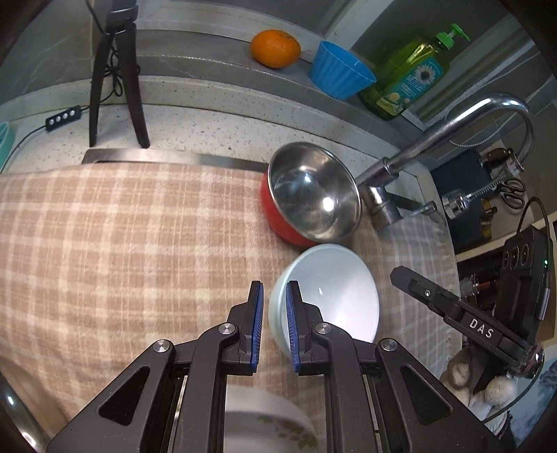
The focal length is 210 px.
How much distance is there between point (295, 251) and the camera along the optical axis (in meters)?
0.230

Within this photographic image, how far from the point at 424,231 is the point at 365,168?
0.191 metres

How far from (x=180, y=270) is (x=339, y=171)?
19.7 centimetres

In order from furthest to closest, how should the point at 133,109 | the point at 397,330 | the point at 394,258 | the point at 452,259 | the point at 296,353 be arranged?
the point at 452,259 > the point at 394,258 > the point at 397,330 > the point at 133,109 > the point at 296,353

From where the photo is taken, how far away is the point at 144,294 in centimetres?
15.5

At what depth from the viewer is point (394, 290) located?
283mm

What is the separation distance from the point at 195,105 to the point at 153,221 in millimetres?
207

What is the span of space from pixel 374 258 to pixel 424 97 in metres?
0.549

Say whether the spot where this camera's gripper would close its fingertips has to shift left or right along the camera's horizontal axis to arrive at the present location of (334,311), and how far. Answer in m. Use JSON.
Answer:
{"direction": "right", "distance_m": 0.060}

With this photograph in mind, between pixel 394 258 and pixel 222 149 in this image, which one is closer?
pixel 222 149

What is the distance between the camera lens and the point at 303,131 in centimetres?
36.0

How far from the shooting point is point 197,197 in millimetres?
206

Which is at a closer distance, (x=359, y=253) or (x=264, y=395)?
(x=264, y=395)

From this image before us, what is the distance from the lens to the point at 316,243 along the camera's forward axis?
187 millimetres

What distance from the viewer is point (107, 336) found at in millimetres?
126

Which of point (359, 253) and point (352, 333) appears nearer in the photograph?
point (352, 333)

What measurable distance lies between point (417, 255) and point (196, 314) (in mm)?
382

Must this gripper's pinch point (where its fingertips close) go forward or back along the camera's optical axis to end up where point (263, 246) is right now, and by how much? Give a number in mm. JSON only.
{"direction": "forward", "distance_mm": 86}

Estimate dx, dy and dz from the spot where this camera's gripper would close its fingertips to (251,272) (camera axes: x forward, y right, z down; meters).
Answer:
(0.071, -0.022, 0.004)

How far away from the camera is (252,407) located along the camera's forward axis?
5.44 inches

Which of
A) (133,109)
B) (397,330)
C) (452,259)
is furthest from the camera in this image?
(452,259)

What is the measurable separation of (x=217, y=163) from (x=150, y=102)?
161 millimetres

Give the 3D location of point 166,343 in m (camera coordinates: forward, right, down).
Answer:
(0.067, -0.042, 0.043)

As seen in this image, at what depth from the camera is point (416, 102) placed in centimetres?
45.0

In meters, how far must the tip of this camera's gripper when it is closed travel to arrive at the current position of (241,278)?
0.073

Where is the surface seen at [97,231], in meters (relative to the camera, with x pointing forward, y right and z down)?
(0.150, -0.166, 0.000)

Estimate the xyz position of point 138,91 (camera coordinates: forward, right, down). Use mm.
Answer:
(158, -147, -150)
